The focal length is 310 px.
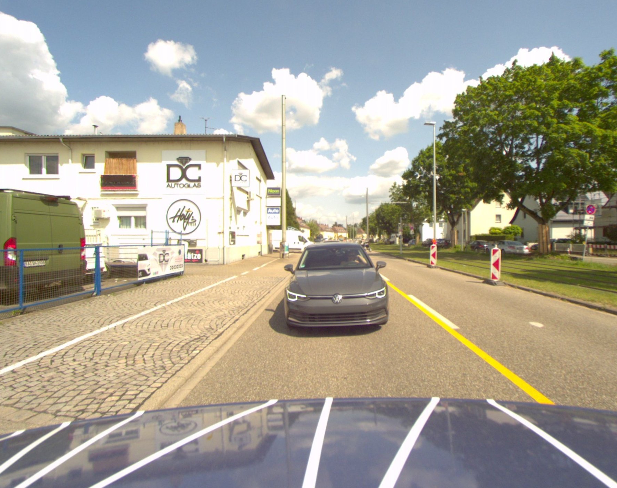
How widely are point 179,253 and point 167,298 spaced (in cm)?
389

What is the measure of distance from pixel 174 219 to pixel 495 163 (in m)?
21.6

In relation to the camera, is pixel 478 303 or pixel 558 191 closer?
pixel 478 303

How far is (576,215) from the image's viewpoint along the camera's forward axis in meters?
39.2

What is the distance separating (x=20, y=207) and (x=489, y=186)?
27161mm

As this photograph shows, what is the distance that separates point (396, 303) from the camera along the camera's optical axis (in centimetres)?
763

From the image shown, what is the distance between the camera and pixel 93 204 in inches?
740

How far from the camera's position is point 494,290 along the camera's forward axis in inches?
376

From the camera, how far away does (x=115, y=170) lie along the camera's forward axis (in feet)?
60.5

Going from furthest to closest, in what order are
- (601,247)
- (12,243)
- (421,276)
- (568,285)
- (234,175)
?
1. (601,247)
2. (234,175)
3. (421,276)
4. (568,285)
5. (12,243)

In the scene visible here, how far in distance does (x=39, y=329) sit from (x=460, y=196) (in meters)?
36.7

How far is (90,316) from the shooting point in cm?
698

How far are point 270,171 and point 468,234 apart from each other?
4643 centimetres

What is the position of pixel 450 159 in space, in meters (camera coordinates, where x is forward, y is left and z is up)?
(24.10, -11.38, 6.70)

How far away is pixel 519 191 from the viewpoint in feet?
69.9

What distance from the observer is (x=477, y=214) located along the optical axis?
57.5 metres

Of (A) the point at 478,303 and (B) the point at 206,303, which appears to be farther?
(B) the point at 206,303

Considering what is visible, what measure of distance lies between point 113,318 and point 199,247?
39.1ft

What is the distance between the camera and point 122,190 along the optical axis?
18535 millimetres

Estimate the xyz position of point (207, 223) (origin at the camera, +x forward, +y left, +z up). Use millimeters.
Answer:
(18351, 5644, 1164)

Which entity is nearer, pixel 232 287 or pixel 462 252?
pixel 232 287

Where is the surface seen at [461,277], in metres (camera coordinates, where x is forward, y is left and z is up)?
(12.73, -6.44, -1.40)

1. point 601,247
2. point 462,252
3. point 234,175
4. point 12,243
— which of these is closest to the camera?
point 12,243
